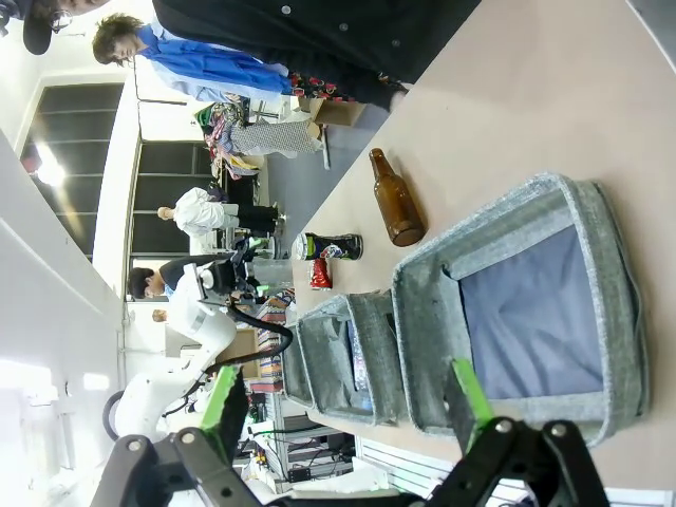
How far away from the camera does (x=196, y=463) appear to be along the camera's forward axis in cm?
8.3

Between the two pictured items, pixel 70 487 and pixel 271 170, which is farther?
pixel 271 170

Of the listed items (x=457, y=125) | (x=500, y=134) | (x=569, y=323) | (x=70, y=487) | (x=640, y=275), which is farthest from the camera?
(x=70, y=487)

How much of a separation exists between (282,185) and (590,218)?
4.905 metres

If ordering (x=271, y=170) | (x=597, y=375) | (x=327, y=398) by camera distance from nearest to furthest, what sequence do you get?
(x=597, y=375), (x=327, y=398), (x=271, y=170)

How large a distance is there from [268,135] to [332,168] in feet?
2.603

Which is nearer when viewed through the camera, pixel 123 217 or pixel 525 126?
pixel 525 126

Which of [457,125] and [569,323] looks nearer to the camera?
[569,323]

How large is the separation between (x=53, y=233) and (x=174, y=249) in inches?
126.52

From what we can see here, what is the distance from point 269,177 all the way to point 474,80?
5.525 m

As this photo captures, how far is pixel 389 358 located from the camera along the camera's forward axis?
569mm

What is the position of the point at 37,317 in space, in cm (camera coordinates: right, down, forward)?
(-253.6, 47.5, 245.7)

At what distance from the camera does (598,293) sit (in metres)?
0.222

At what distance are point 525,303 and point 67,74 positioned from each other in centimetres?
797.4

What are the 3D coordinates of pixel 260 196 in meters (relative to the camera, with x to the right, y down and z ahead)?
(-1.233, -1.006, 5.833)

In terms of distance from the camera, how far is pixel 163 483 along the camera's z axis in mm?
88

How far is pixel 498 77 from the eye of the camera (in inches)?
15.96

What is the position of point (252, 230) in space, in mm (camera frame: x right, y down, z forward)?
(-1107, -390, 4811)

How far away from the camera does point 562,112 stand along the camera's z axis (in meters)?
0.324

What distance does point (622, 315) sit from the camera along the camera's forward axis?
230mm

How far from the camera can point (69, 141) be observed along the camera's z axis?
5.429 metres

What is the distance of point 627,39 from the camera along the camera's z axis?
0.231 meters

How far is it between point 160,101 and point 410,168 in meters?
5.520
